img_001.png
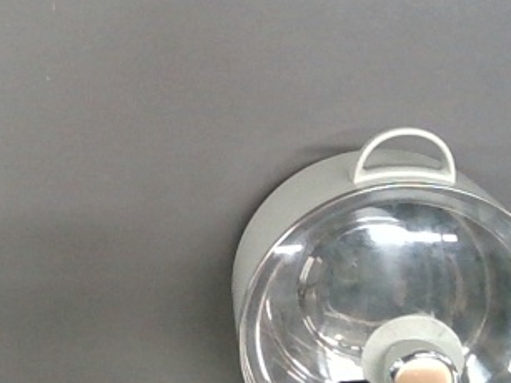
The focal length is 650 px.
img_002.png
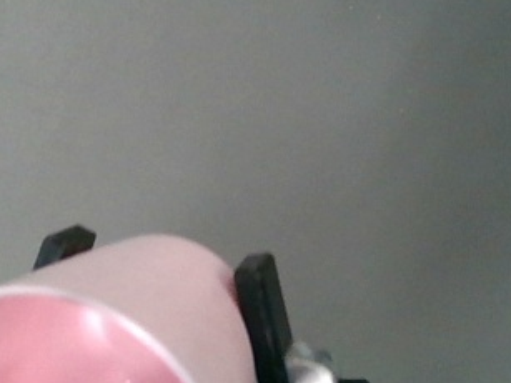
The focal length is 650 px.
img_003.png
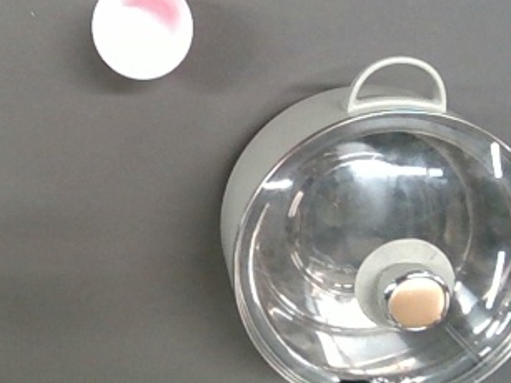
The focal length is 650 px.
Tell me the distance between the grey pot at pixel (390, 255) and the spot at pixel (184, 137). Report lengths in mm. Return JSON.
{"result_mm": 223}
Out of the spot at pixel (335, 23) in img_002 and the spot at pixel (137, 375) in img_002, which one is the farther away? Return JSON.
{"result": "spot at pixel (335, 23) in img_002"}
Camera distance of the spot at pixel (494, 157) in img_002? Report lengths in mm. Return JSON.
{"result_mm": 540}
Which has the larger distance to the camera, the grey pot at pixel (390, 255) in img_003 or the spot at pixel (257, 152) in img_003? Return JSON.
{"result": "spot at pixel (257, 152) in img_003"}
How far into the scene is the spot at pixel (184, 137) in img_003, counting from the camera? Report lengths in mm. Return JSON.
{"result_mm": 585}
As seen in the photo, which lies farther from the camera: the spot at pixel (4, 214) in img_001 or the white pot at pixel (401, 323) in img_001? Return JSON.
{"result": "spot at pixel (4, 214) in img_001"}
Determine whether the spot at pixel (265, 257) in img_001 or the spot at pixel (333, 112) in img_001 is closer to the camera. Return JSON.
{"result": "spot at pixel (265, 257) in img_001"}
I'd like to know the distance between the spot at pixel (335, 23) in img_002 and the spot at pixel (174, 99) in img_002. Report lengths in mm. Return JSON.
{"result_mm": 137}
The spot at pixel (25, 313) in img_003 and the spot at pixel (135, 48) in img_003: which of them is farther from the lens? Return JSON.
{"result": "spot at pixel (25, 313) in img_003"}
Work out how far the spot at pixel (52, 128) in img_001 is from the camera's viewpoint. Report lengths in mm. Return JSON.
{"result_mm": 569}
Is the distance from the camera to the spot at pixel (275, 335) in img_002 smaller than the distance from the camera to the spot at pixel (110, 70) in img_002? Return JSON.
{"result": true}
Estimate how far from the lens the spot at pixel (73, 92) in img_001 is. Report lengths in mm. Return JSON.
{"result_mm": 563}
